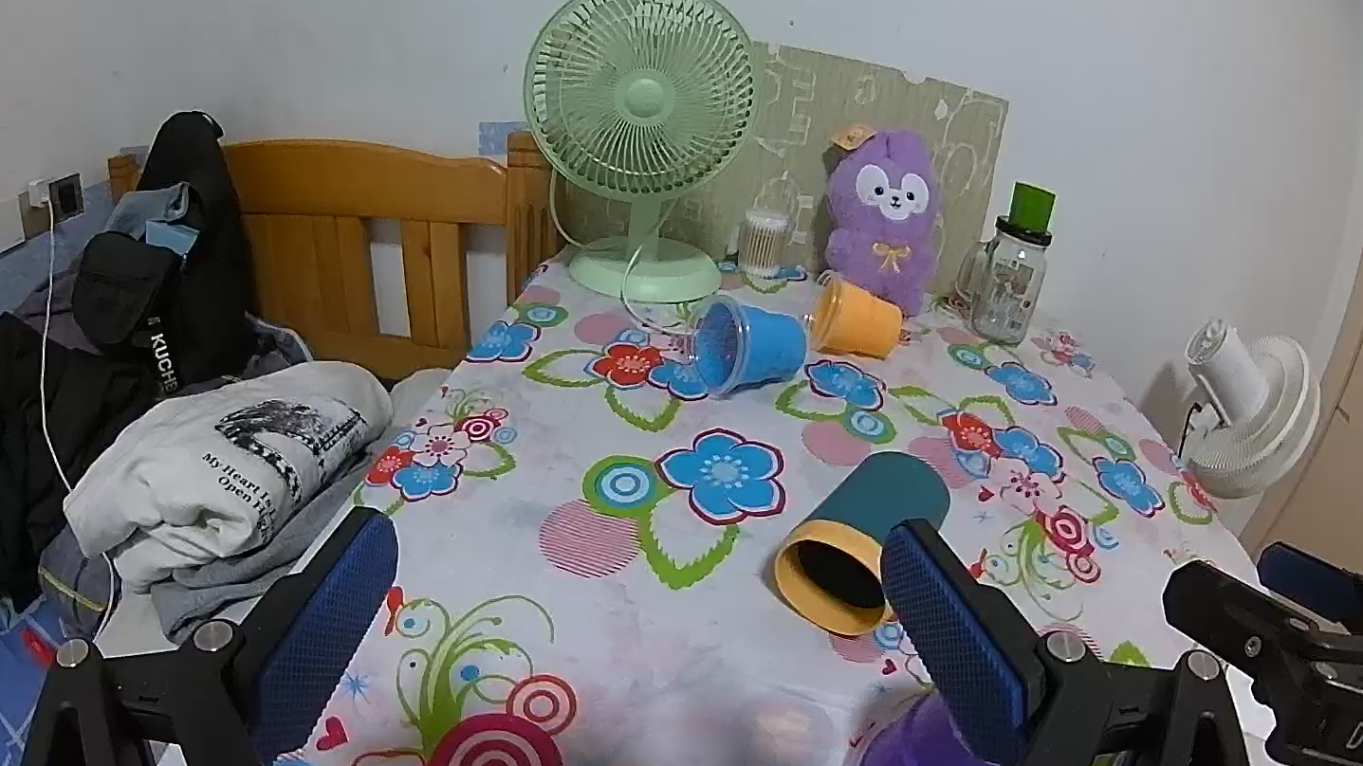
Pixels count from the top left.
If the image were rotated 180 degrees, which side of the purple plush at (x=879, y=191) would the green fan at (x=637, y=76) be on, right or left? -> Right.
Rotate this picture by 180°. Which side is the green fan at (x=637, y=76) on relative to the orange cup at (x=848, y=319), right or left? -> Right.
